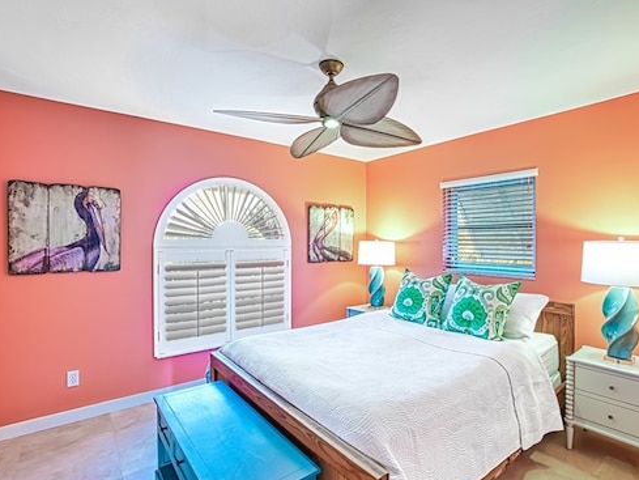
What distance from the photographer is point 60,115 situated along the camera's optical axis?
2934 millimetres

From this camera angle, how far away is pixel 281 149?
4.01 m

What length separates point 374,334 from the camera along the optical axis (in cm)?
270

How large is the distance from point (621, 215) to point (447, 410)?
202 cm

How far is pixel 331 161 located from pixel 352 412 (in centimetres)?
332

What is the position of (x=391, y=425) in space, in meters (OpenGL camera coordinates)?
(0.30, -0.76, -1.45)

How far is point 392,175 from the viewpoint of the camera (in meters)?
4.33

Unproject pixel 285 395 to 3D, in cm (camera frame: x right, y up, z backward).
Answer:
(-17, -80, -188)

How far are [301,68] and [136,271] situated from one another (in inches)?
86.1

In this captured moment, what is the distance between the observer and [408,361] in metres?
2.09

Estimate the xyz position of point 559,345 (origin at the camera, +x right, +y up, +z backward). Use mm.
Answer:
(1922, -845, -2705)

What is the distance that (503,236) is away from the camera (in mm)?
3234

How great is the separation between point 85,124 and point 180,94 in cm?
89

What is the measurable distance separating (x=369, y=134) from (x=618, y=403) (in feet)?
7.40

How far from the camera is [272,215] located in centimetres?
395

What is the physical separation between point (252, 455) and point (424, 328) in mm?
1645

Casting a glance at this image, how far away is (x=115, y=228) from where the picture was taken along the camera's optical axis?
10.2 ft

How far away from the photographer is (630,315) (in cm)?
212

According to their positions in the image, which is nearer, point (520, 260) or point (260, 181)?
point (520, 260)

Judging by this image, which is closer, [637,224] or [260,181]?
[637,224]

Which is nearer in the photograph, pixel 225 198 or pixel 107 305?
pixel 107 305

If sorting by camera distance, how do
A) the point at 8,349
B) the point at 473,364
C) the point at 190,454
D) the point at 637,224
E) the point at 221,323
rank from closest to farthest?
the point at 190,454 → the point at 473,364 → the point at 637,224 → the point at 8,349 → the point at 221,323

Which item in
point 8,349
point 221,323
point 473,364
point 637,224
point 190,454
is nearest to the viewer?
point 190,454
